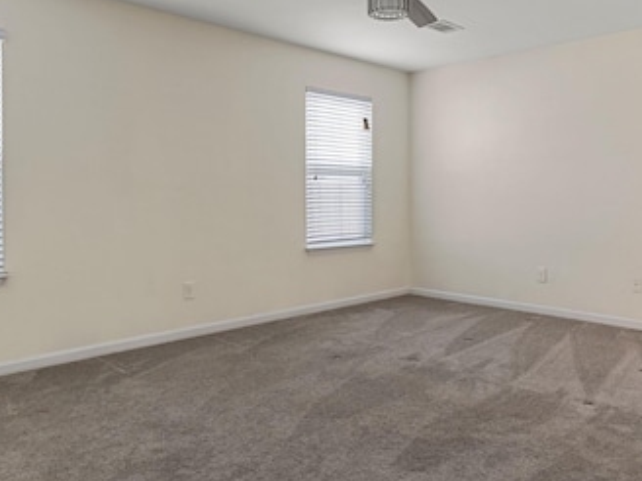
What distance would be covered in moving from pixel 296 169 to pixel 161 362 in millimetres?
2222

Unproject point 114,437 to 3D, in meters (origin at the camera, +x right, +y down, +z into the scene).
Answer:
(-1.00, 0.95, 2.93)

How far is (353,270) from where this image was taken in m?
6.08

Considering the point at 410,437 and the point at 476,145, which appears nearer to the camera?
the point at 410,437

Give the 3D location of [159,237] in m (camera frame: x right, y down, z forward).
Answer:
(-1.26, -0.04, 4.59)

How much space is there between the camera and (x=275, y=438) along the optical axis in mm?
2867

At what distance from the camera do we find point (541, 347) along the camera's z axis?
4371 millimetres

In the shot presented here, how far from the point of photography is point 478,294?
6025 mm

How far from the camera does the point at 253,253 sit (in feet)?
17.0

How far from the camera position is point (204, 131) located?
15.7 ft

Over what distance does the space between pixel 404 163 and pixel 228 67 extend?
2521 millimetres

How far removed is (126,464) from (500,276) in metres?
4.20

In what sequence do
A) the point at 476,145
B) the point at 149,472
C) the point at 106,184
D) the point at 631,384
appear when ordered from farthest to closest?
the point at 476,145 → the point at 106,184 → the point at 631,384 → the point at 149,472

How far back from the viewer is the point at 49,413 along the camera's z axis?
10.7 feet

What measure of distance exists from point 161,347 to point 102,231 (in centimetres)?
99

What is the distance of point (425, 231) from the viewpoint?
6514 millimetres

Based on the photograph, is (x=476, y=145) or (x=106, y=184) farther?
(x=476, y=145)

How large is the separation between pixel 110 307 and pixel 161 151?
124 centimetres

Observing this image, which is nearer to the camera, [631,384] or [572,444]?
[572,444]

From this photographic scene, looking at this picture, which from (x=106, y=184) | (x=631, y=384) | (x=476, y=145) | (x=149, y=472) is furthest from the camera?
(x=476, y=145)

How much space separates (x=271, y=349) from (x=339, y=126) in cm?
254

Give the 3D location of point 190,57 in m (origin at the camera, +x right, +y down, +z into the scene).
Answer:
(-1.05, -1.51, 4.65)

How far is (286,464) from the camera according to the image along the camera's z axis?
2.61 metres
